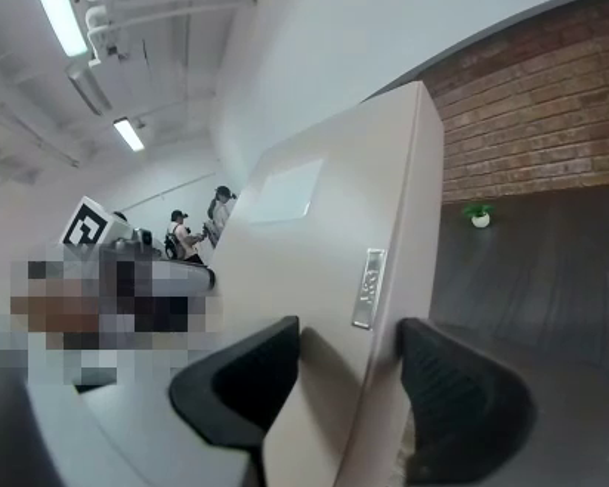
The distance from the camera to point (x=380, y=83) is 84.6cm.
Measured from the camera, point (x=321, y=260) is 11.9cm away.
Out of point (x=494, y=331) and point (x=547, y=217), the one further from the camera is point (x=547, y=217).
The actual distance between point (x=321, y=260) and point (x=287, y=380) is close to 5.9cm.
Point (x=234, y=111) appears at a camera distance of 267.7cm.
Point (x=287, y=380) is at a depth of 9.3cm.
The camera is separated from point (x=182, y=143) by 421.6cm.
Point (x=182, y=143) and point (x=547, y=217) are 541.2cm apart.
